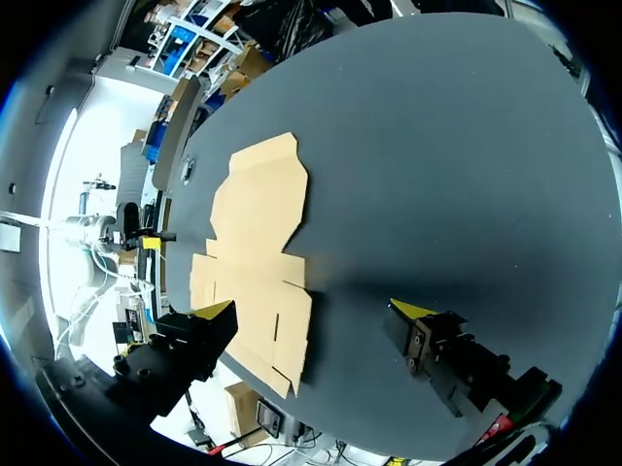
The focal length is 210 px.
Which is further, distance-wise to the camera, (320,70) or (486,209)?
(320,70)

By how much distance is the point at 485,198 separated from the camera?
0.13m

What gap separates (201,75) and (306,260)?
3949 millimetres

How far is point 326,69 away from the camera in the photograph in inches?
10.55

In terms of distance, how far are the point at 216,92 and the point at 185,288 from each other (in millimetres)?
2851

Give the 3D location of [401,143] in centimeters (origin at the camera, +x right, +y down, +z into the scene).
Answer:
(9.4, -9.6, 18.9)

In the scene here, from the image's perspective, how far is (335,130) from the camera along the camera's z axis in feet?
0.80

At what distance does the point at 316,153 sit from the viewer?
256mm

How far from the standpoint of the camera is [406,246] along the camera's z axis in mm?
178

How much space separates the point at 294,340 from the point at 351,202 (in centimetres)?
18.6

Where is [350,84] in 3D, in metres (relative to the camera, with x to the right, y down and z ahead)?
(0.053, -0.215, 0.235)

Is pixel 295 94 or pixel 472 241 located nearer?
pixel 472 241

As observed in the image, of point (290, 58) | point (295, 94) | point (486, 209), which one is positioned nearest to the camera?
point (486, 209)

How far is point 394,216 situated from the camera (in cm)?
18.9

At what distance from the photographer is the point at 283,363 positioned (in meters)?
0.25

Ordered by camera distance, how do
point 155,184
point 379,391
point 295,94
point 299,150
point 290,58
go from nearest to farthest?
point 379,391
point 299,150
point 295,94
point 290,58
point 155,184

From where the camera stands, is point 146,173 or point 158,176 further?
point 146,173

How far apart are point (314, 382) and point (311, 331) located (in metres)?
0.07

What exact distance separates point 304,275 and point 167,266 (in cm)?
69.8

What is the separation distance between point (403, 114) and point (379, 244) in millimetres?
151

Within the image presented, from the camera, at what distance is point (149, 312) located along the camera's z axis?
1129 mm

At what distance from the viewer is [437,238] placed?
0.528ft

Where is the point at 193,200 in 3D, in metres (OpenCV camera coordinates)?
(-0.344, -0.096, 0.513)
